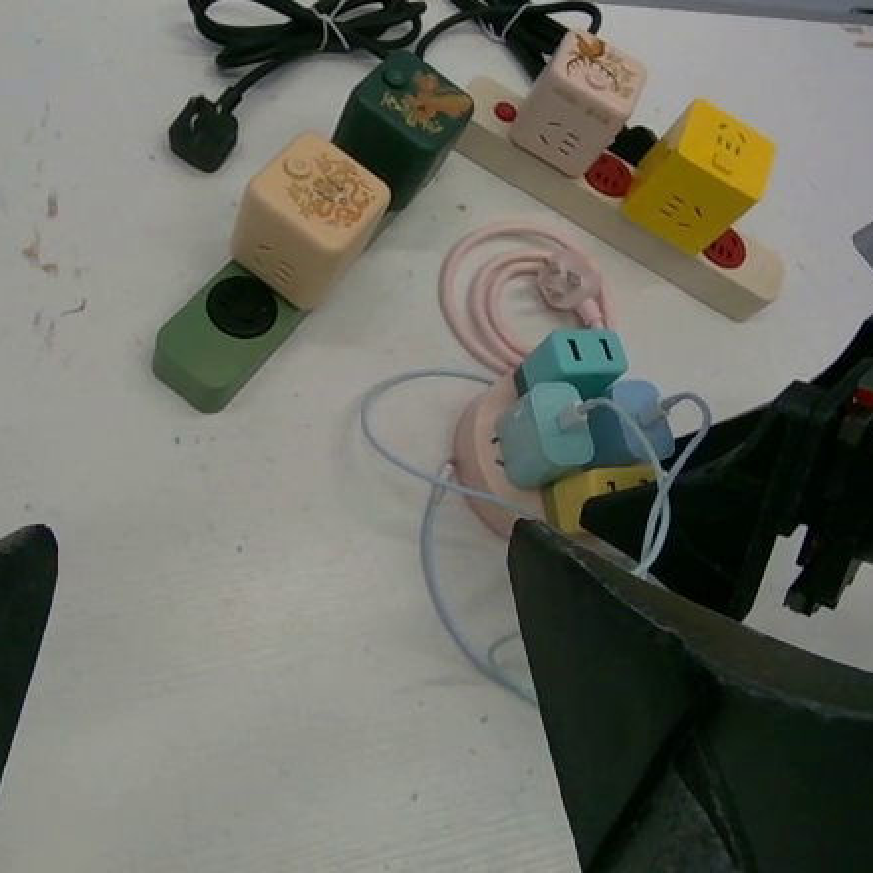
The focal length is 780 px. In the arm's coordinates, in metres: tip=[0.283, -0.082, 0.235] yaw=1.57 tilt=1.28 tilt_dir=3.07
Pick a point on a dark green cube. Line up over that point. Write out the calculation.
Dark green cube: pixel (403, 118)
Spot straight below the gripper: (189, 664)
Gap right in the image ~ 0.087 m
Gap up in the image ~ 0.265 m
Image right, in the arm's axes = (cos(yaw), sin(yaw)) = (cos(1.57), sin(1.57)) = (0.001, 1.000)
Image up, in the arm's axes = (-sin(yaw), cos(yaw)) = (-1.000, 0.001)
Move = gap right * image right + gap up * image up = 0.087 * (0.001, 1.000) + 0.265 * (-1.000, 0.001) = (-0.265, 0.087) m
Target = tip + move = (0.283, -0.082) + (-0.265, 0.087) = (0.018, 0.005) m
Length of the move = sqrt((-0.265)**2 + 0.087**2) = 0.279 m
Lined up already (within 0.02 m)? 0.279 >= 0.02, so no
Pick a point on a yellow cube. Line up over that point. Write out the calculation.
Yellow cube: pixel (699, 179)
Spot straight below the gripper: (189, 664)
Gap right in the image ~ 0.276 m
Gap up in the image ~ 0.271 m
Image right, in the arm's axes = (cos(yaw), sin(yaw)) = (cos(1.57), sin(1.57)) = (0.001, 1.000)
Image up, in the arm's axes = (-sin(yaw), cos(yaw)) = (-1.000, 0.001)
Move = gap right * image right + gap up * image up = 0.276 * (0.001, 1.000) + 0.271 * (-1.000, 0.001) = (-0.271, 0.276) m
Target = tip + move = (0.283, -0.082) + (-0.271, 0.276) = (0.012, 0.194) m
Length of the move = sqrt((-0.271)**2 + 0.276**2) = 0.387 m
Lined up already (within 0.02 m)? 0.387 >= 0.02, so no
